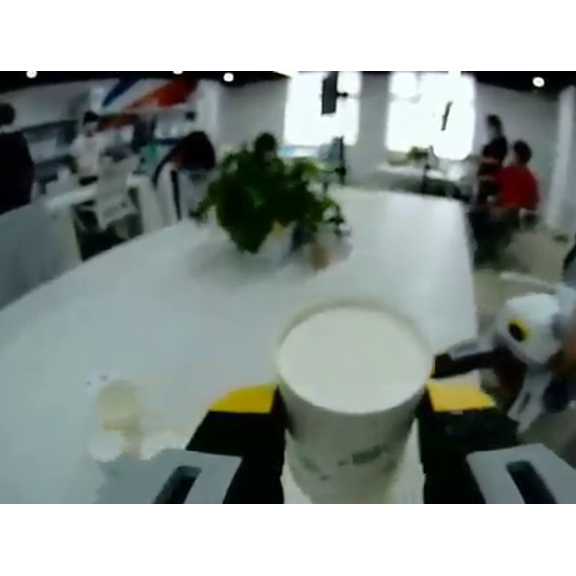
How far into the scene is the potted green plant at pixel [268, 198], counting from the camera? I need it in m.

0.70

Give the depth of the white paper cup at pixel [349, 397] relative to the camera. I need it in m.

0.08

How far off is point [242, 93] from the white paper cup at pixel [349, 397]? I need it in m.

6.90

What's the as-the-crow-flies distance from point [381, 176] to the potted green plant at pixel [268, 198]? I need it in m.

2.92

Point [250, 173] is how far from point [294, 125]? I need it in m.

5.36

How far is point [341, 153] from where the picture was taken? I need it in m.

2.08

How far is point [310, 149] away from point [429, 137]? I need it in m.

2.28

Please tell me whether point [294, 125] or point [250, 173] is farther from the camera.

point [294, 125]

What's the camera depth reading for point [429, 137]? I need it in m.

4.27

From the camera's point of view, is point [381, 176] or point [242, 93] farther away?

point [242, 93]

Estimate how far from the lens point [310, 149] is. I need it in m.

5.33

